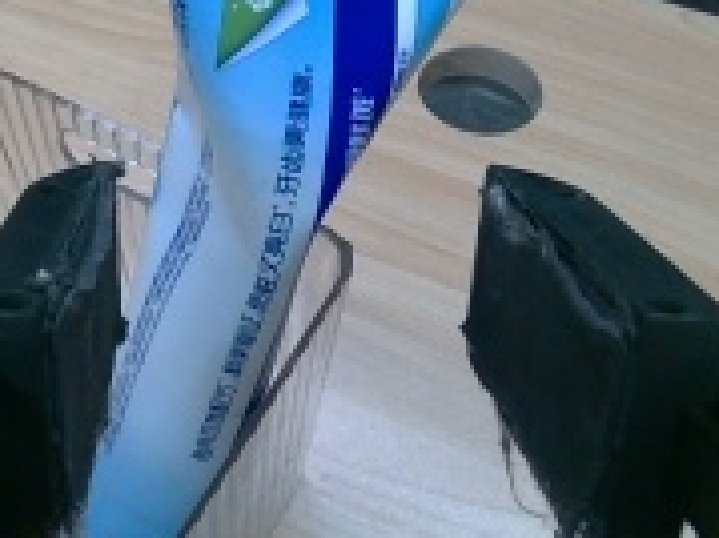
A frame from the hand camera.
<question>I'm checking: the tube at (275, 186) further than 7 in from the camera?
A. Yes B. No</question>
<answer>B</answer>
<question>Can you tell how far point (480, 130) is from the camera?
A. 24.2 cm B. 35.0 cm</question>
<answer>B</answer>
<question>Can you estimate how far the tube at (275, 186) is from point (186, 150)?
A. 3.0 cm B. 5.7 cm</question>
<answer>A</answer>
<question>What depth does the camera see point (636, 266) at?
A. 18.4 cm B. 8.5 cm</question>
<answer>B</answer>
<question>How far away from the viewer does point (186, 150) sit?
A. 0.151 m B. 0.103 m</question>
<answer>A</answer>
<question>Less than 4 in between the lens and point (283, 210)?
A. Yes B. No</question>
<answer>B</answer>
